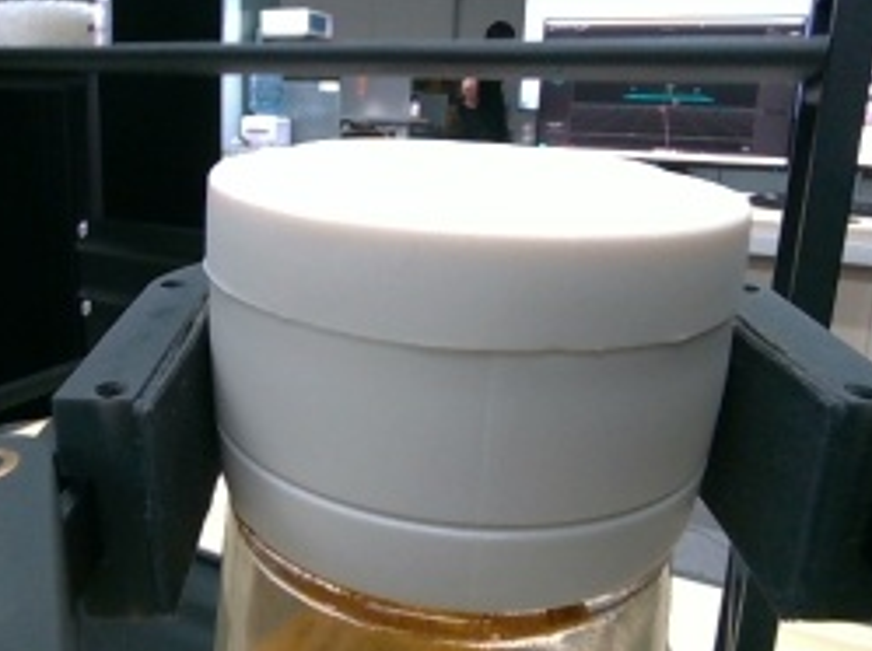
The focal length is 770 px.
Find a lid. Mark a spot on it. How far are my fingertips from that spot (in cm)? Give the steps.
Where the fingertips would meet: pixel (440, 308), depth ≈ 11.2 cm
Lid: pixel (513, 250), depth ≈ 6.2 cm
Forward = object depth − fingertip depth = 6.2 − 11.2 = -5.0 cm
Right of the fingertips ≈ 0.2 cm
Down from the fingertips ≈ -0.8 cm
Total distance = √(forward² + right² + down²) = √((-5.0)² + 0.2² + (-0.8)²) = 5.1 cm
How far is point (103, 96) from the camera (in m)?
1.50
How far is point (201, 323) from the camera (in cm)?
8.7
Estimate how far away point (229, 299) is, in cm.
7.5
